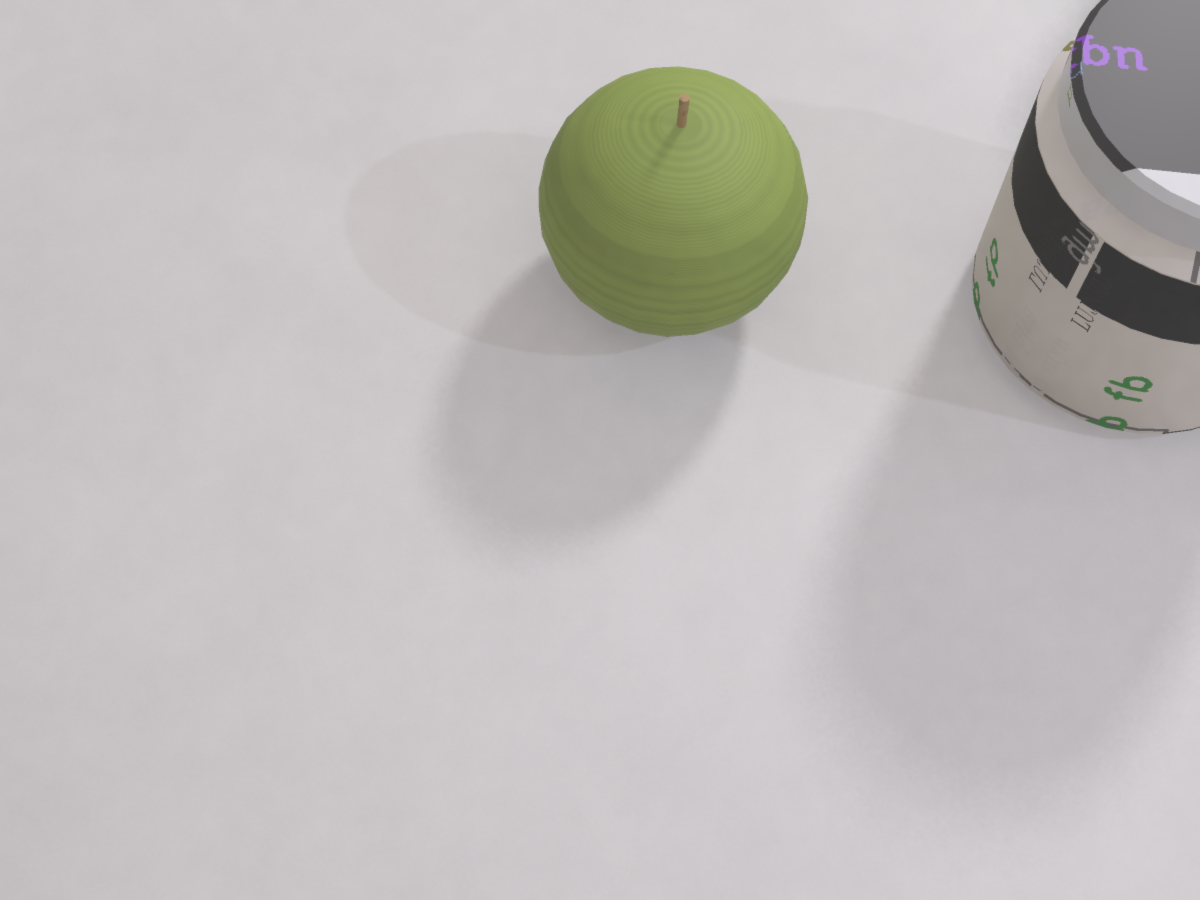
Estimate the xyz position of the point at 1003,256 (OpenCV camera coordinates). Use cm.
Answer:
(10.6, -5.1, 44.8)

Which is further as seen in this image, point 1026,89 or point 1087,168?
point 1026,89

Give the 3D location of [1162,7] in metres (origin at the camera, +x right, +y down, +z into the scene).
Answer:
(0.135, -0.106, 0.410)

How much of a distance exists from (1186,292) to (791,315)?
0.379 ft

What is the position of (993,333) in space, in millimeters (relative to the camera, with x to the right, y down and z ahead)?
(108, -32, 466)

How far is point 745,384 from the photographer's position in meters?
0.468

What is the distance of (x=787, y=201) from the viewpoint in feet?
1.426

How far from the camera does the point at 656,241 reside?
0.424 metres

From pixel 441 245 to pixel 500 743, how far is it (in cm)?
14.9

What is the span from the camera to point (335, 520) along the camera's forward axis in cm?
44.5

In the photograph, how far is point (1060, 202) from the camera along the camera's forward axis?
40.9 cm

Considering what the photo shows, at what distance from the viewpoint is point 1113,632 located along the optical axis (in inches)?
17.21

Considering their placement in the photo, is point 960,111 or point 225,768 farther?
point 960,111

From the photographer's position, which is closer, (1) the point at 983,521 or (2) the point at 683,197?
(2) the point at 683,197

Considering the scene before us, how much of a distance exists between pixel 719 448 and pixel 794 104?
0.398 feet

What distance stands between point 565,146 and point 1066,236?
127mm

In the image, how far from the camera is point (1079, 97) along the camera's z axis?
15.64 inches

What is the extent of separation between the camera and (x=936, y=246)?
0.492 metres

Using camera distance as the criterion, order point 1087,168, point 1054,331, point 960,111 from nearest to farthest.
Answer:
point 1087,168
point 1054,331
point 960,111

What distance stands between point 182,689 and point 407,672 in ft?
0.183

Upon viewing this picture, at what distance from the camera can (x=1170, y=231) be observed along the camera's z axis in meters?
0.391

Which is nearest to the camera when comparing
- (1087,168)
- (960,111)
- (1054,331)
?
(1087,168)

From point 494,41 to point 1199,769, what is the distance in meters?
0.291
